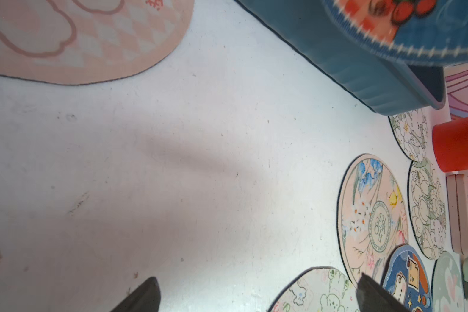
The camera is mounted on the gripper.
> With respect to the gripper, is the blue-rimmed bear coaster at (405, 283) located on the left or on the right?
right
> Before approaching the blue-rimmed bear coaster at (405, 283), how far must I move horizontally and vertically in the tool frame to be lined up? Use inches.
right by 8.3 in, then down by 6.6 in
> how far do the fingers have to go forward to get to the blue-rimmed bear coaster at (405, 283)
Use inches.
around 4.9 in
